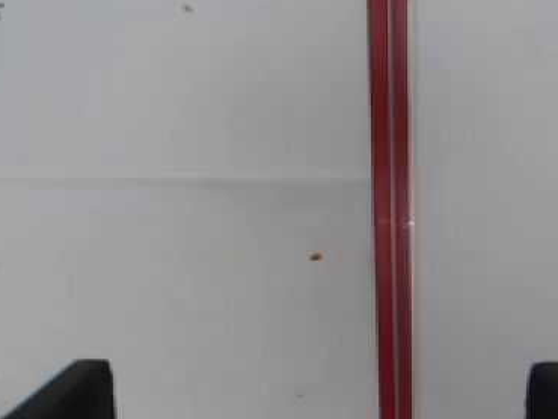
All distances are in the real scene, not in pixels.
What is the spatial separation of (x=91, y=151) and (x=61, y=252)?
0.03 meters

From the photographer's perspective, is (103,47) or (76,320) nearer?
(103,47)

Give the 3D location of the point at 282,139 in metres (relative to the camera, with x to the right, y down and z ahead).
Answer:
(0.001, -0.020, 0.205)

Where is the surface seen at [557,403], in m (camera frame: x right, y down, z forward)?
(0.039, 0.027, 0.101)

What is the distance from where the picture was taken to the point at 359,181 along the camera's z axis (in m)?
0.21

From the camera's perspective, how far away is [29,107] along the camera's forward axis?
0.688ft

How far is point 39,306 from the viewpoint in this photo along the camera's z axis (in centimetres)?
22.9

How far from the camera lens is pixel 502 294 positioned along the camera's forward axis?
212 mm

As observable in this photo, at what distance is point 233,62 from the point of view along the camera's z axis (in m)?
0.20

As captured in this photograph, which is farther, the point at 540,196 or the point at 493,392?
the point at 493,392

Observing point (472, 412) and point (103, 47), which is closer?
point (103, 47)

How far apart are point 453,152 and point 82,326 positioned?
12.3 centimetres

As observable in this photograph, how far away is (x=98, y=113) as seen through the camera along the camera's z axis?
0.21 m

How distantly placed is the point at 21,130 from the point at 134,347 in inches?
2.86

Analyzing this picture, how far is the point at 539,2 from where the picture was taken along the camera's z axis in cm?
18.7

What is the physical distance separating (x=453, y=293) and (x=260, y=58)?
0.287 ft

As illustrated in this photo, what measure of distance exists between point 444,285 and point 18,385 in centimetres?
13.6

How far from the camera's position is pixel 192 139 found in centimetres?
20.8

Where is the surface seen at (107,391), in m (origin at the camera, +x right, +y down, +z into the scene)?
(-0.026, 0.028, 0.114)

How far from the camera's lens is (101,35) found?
20.1cm

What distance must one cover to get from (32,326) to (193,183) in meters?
0.07
